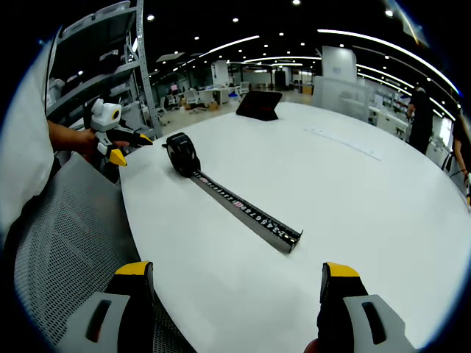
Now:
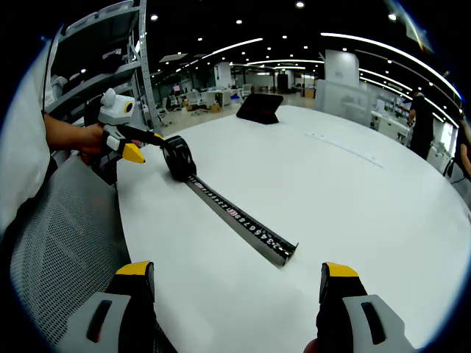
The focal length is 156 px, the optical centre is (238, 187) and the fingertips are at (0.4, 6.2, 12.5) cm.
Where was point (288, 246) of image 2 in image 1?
[293, 234]
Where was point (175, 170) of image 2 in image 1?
[180, 167]
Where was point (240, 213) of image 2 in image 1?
[245, 205]
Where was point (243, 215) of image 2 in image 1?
[248, 206]
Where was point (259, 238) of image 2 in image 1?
[265, 227]
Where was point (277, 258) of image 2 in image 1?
[283, 245]
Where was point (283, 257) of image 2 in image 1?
[289, 243]
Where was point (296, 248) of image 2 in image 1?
[301, 235]
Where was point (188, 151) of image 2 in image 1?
[192, 147]
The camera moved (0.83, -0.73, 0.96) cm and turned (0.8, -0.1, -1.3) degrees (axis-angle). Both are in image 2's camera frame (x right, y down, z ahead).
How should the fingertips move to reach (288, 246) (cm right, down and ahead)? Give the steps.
Same point in image 1: (293, 234)
Lens distortion: small
With the camera's turn undone = (293, 234) rotated by (-0.8, 0.1, 1.3) degrees = (292, 238)
Disparity in y = 238 - 246 = -8 px, too small to triangulate
Depth ~ 16.4 cm
Right of the camera ~ 5.8 cm
Down from the camera ~ 6.9 cm
Offset = (right, down, depth) - fingertips = (5.8, 6.9, 16.4) - (0.4, 6.2, 12.5) = (5.4, 0.7, 3.9) cm
Between the fingers? no
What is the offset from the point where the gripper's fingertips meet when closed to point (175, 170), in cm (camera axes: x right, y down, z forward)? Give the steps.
Same point in image 1: (180, 167)
Lens distortion: small
With the camera's turn undone = (180, 167) rotated by (-0.8, 0.1, 1.3) degrees = (181, 168)
Disparity in x = 181 - 175 = 6 px, too small to triangulate
Depth ~ 30.6 cm
Right of the camera ~ -13.0 cm
Down from the camera ~ -3.4 cm
Offset = (right, down, depth) - fingertips = (-13.0, -3.4, 30.6) - (0.4, 6.2, 12.5) = (-13.4, -9.6, 18.1) cm
Between the fingers? no
